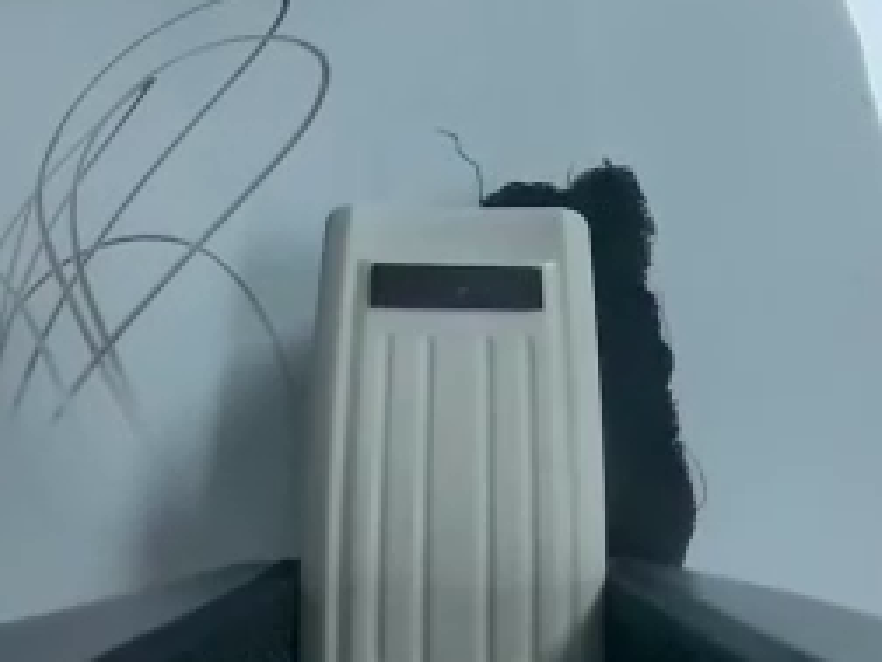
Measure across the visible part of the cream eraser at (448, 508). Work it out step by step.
True span ~ 5.2 cm
Edges: (306, 507), (603, 511)
Span in pixels = sqrt((603 - 306)**2 + (511 - 507)**2) = 297 px
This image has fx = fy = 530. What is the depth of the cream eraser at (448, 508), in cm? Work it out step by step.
Distance = focal length * true span / span in pixels = 530 * 5.2 / 297 = 9.3 cm
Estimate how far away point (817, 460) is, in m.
0.112
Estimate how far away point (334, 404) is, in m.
0.092
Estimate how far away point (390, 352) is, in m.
0.095
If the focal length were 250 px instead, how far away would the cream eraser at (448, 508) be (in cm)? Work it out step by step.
Distance = focal length * true span / span in pixels = 250 * 5.2 / 297 = 4.4 cm
